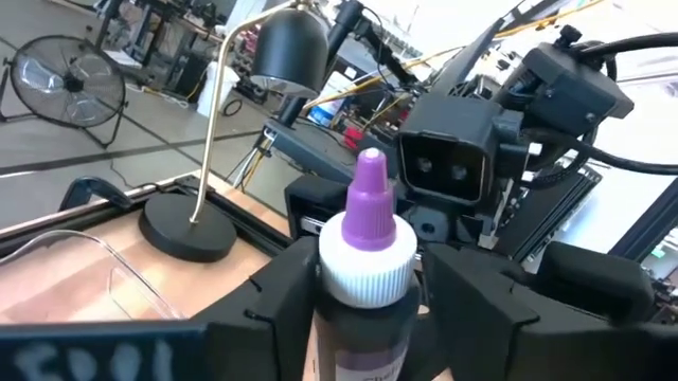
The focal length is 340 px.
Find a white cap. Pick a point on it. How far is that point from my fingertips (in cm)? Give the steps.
Where the fingertips would meet: at (373, 255), depth ≈ 11.0 cm
White cap: at (369, 259), depth ≈ 9.5 cm
Ahead = object depth − fingertip depth = 9.5 − 11.0 = -1.5 cm
Right of the fingertips ≈ -0.2 cm
Down from the fingertips ≈ -0.1 cm
Total distance = √(ahead² + right² + down²) = √((-1.5)² + (-0.2)² + (-0.1)²) = 1.5 cm
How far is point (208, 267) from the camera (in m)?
0.587
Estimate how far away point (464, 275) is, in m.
0.081
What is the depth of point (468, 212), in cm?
20.2
